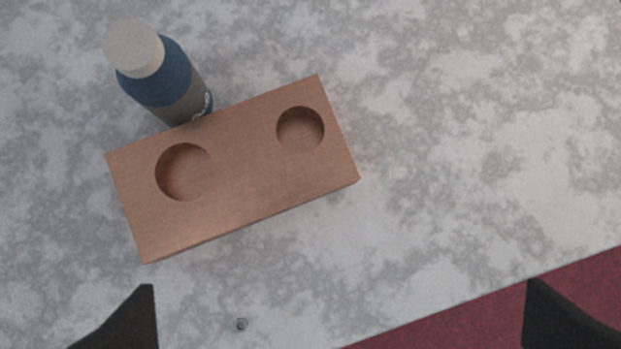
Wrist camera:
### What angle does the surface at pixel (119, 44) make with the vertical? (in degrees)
90

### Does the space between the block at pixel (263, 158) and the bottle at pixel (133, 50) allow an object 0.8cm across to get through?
no

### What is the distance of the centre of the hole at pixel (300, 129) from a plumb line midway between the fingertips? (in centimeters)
9.7

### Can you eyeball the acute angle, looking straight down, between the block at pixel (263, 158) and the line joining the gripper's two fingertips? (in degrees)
21

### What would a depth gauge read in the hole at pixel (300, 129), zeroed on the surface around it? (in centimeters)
2.8

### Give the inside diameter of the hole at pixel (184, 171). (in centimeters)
4.2

